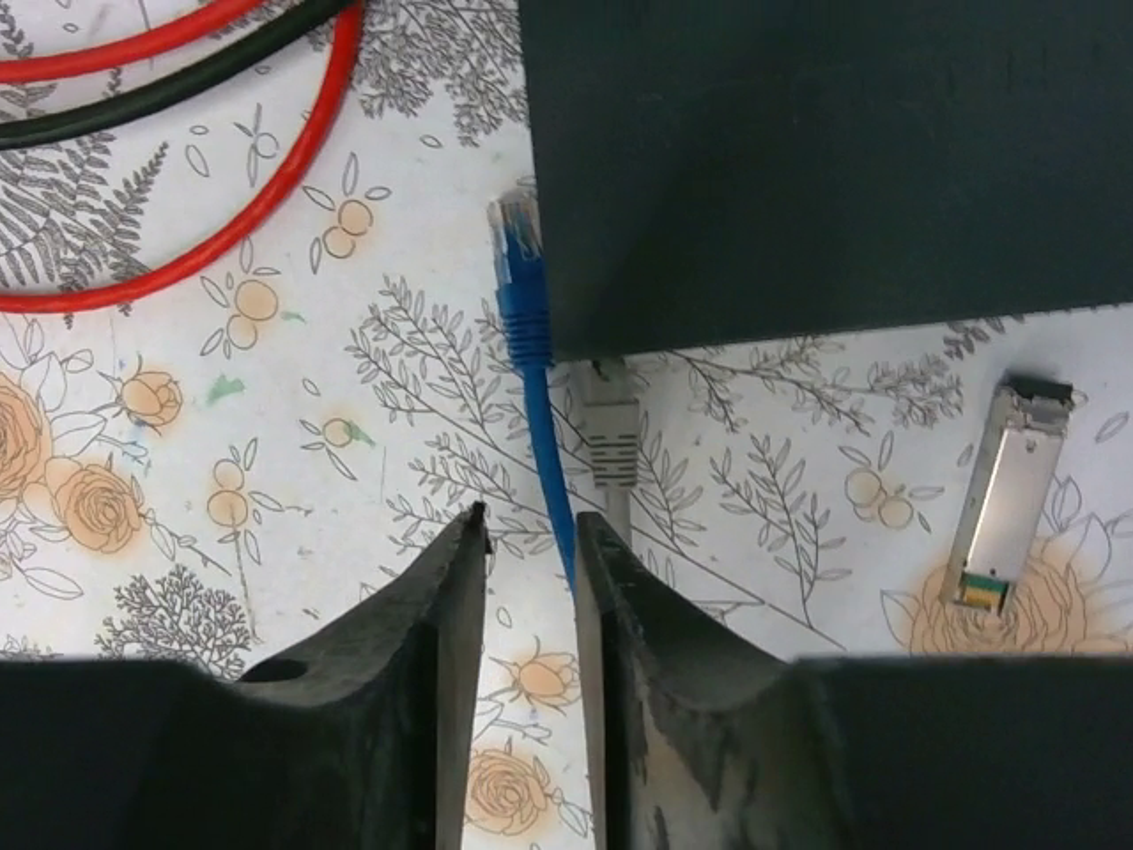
Identify whichever of the floral table cover and the small metal module lies farther from the camera.
floral table cover
